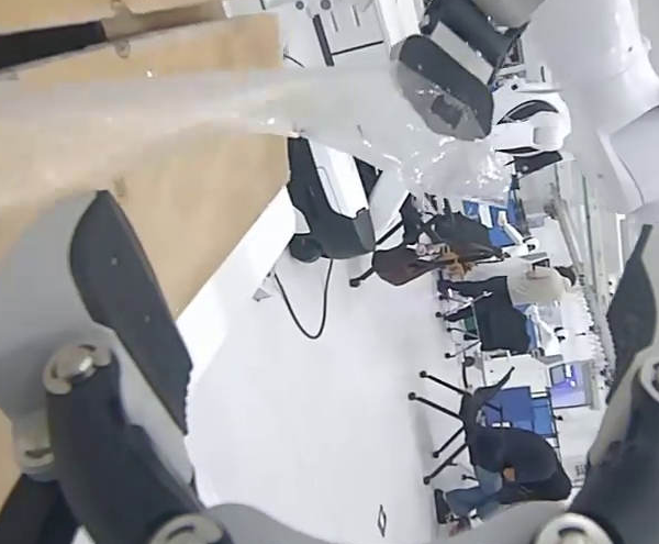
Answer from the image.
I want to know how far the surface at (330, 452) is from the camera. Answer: 2522 mm
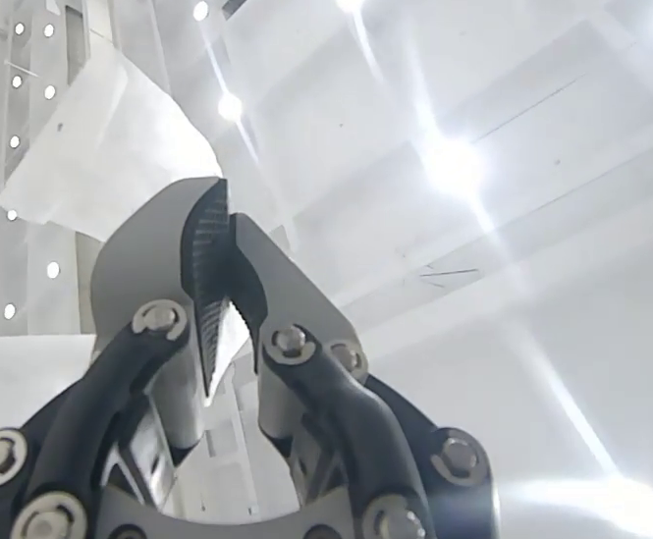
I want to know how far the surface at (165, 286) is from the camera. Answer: 96 mm
